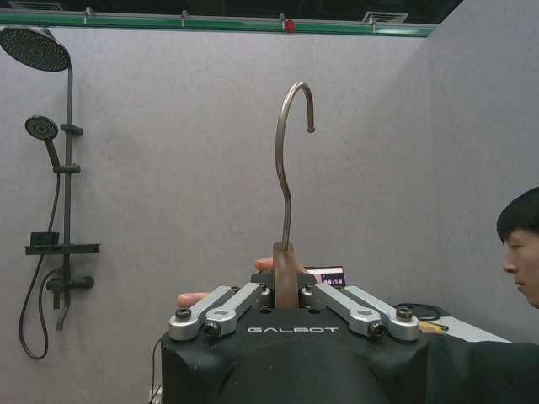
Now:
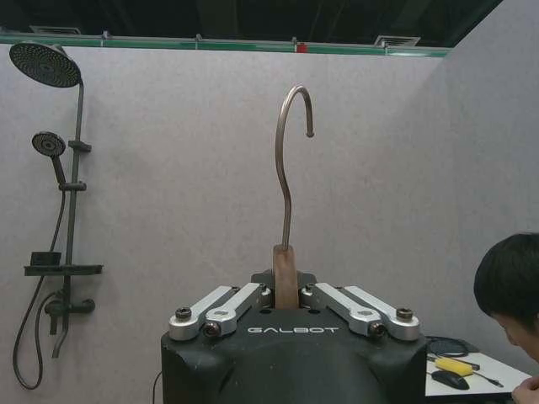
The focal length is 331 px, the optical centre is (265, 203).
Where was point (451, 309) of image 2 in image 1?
[428, 279]
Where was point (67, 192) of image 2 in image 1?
[62, 174]
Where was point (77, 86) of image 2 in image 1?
[67, 70]
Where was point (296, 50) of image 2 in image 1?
[284, 27]
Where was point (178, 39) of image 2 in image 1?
[164, 16]
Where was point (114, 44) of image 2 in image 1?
[99, 22]
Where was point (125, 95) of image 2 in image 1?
[115, 78]
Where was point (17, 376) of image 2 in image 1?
[23, 348]
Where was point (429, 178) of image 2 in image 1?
[409, 157]
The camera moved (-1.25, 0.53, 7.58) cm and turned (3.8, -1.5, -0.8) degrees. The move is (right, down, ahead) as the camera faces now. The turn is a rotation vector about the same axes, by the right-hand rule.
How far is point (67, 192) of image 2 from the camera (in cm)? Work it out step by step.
Match in image 1: (62, 174)
Lens distortion: small
Corrected for the turn = (62, 174) rotated by (-3.8, 1.5, 0.8) degrees = (75, 194)
Shift in x = 75 - 67 = 8 px, too small to triangulate
Depth ≈ 148.4 cm
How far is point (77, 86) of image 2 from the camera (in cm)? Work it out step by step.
Match in image 1: (67, 70)
Lens distortion: small
Corrected for the turn = (67, 70) rotated by (-3.8, 1.5, 0.8) degrees = (85, 94)
Shift in x = 85 - 77 = 8 px, too small to triangulate
Depth ≈ 154.7 cm
